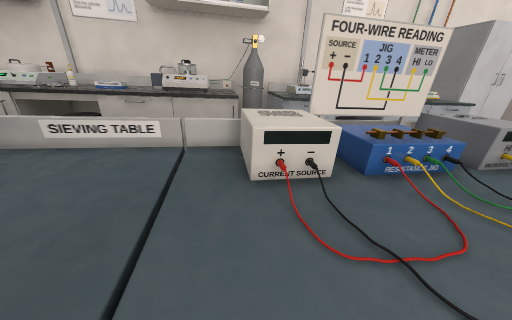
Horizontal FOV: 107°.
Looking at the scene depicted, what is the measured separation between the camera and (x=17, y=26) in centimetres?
187.1

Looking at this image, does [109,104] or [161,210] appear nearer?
[161,210]

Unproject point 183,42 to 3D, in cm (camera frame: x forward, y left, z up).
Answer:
(215.6, 82.1, 133.1)

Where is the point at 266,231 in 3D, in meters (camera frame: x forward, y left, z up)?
(0.293, -0.016, -0.110)

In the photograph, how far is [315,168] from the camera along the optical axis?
0.401 m

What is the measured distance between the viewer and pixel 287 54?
2.392 m

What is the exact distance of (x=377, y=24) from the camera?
536 millimetres

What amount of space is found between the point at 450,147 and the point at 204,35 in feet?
7.961

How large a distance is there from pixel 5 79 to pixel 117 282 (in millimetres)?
2536

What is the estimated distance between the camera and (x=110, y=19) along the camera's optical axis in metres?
1.963

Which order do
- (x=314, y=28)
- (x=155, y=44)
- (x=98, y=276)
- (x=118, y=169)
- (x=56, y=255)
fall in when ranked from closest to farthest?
(x=98, y=276) < (x=56, y=255) < (x=118, y=169) < (x=155, y=44) < (x=314, y=28)

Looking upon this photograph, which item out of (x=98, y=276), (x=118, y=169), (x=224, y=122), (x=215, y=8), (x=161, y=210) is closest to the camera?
(x=98, y=276)

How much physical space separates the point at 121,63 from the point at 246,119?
8.021 feet

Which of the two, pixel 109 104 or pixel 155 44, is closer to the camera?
pixel 109 104

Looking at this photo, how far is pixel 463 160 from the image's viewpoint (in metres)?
0.578

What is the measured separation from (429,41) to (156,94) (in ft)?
5.805

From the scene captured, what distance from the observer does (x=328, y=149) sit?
430mm

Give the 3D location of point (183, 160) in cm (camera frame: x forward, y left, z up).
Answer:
(51.2, 19.5, -0.1)

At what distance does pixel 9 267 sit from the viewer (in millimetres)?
222

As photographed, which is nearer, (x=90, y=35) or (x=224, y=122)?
(x=224, y=122)

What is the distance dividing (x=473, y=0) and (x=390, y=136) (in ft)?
12.475

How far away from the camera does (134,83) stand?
2184 mm

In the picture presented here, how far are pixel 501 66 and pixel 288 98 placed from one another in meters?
2.930
